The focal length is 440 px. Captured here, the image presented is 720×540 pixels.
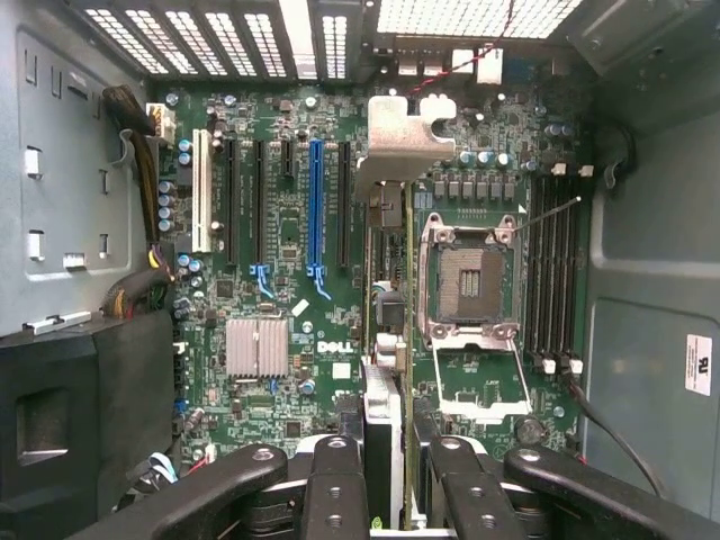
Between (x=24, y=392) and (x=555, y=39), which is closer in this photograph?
(x=24, y=392)

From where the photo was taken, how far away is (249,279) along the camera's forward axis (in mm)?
327

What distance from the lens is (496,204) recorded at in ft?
1.083

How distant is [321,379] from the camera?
1.090 ft

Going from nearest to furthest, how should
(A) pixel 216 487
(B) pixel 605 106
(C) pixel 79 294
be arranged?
(A) pixel 216 487 < (C) pixel 79 294 < (B) pixel 605 106

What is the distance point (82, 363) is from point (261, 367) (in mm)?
131

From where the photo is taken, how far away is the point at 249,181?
1.059ft

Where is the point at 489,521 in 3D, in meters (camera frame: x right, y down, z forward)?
(0.023, 0.043, 0.077)

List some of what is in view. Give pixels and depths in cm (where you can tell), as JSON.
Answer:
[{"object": "green motherboard", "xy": [271, 405], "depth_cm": 33.2}, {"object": "gpu", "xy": [386, 336]}, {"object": "open processor socket", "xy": [466, 281], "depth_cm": 33.1}]

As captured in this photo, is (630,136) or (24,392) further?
(630,136)

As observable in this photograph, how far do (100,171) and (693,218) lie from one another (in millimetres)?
340

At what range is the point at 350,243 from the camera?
1.068 ft

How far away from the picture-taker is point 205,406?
330 mm

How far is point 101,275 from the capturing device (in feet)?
0.863

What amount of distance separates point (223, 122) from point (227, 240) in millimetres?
86

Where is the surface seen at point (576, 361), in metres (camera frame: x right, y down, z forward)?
(0.160, 0.063, 0.323)

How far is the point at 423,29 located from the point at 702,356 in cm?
24.8

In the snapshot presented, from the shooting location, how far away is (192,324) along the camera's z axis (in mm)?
327
